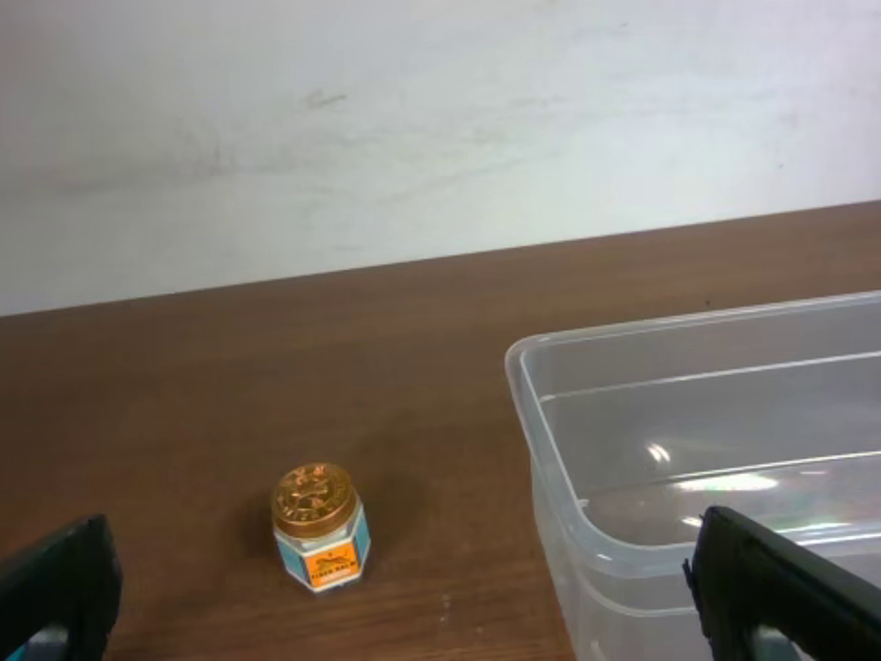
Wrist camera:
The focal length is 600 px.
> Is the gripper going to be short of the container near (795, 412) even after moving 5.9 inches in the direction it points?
yes
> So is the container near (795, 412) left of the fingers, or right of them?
right
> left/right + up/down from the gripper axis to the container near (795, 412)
8.5 inches right, 4.5 inches down
